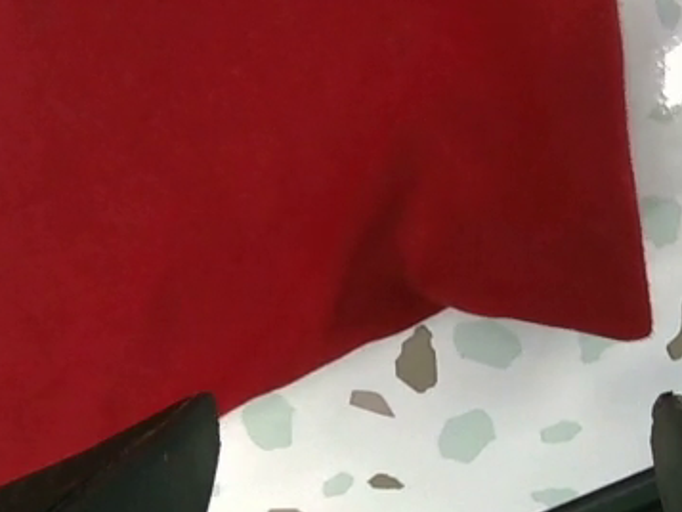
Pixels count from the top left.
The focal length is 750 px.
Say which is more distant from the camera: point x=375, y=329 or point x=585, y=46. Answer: Point x=375, y=329
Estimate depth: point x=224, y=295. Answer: Approx. 20.9 cm
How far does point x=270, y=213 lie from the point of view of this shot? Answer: Approx. 19.8 cm
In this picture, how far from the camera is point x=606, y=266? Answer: Approx. 18.1 cm
